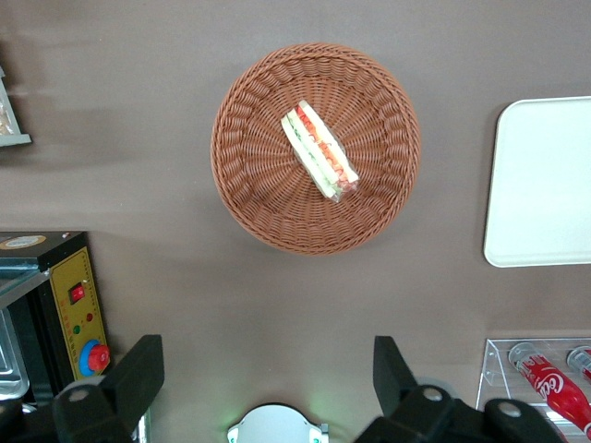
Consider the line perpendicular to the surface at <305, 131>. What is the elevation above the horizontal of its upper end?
~47°.

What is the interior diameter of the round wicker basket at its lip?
~27 centimetres.

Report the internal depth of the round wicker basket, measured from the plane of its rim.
~4 centimetres.

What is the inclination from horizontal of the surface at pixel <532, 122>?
~0°.

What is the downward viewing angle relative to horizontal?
~73°.

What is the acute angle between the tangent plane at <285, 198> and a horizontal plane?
~2°.

